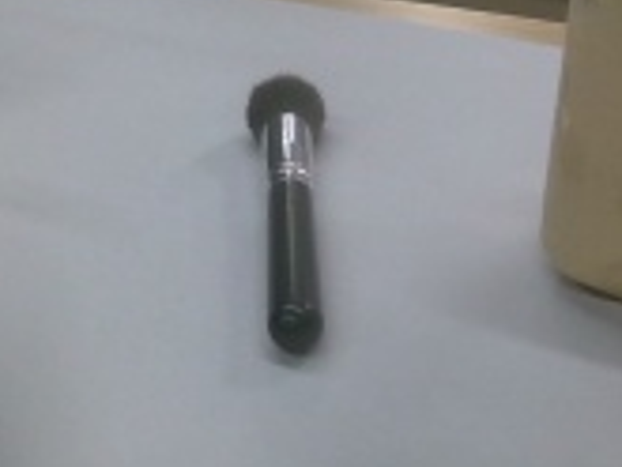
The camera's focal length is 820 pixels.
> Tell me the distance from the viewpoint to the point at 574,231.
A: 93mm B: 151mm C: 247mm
C
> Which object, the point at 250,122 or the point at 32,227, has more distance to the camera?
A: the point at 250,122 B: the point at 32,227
A
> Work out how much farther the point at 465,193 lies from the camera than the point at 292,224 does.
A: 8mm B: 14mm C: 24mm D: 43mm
D
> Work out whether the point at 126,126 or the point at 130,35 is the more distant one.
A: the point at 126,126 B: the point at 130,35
B
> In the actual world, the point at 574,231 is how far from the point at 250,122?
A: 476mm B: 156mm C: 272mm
B
